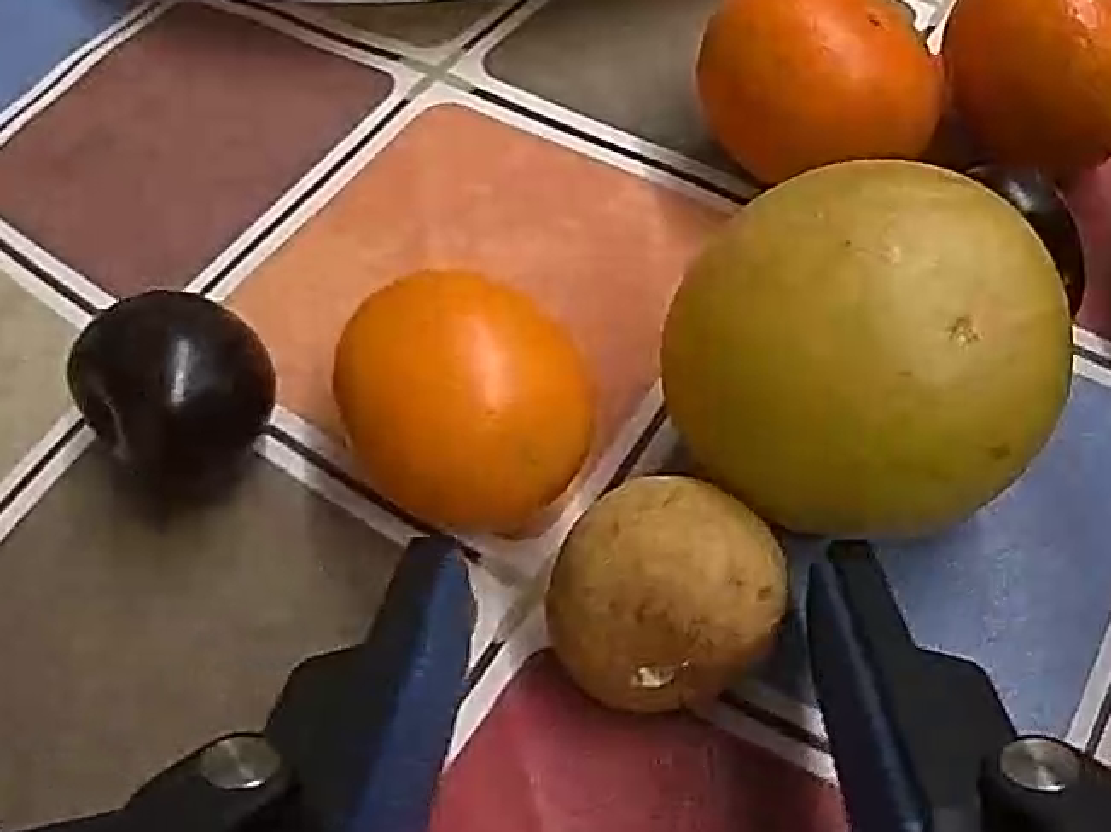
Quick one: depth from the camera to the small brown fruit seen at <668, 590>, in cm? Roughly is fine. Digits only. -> 11
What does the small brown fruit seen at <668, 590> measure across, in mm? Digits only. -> 29
